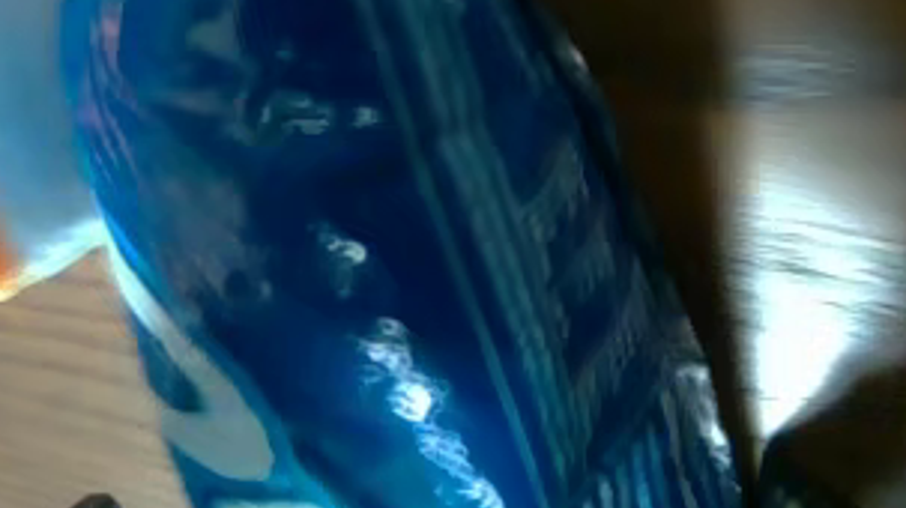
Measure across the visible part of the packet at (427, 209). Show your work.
True size ≈ 4.2 cm
Endpoints: (130, 308), (615, 147)
Size in pixels = √((615 - 130)² + (308 - 147)²) = 511 px
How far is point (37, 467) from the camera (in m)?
0.157
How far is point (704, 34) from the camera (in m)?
0.077
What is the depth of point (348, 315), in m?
0.072
